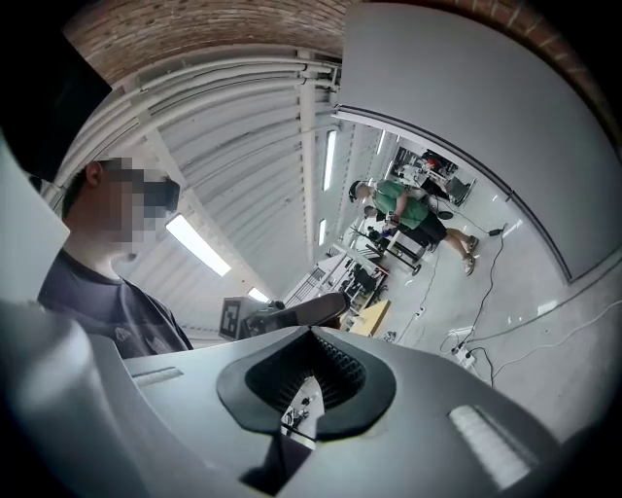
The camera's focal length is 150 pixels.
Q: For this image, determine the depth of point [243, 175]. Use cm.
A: 174.6 cm
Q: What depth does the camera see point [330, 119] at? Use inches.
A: 85.9 in
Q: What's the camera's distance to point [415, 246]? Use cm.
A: 304.1 cm
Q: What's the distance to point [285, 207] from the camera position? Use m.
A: 2.843 m
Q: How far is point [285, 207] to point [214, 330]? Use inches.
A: 126.3 in
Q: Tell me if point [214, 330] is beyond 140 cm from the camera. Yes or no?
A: Yes
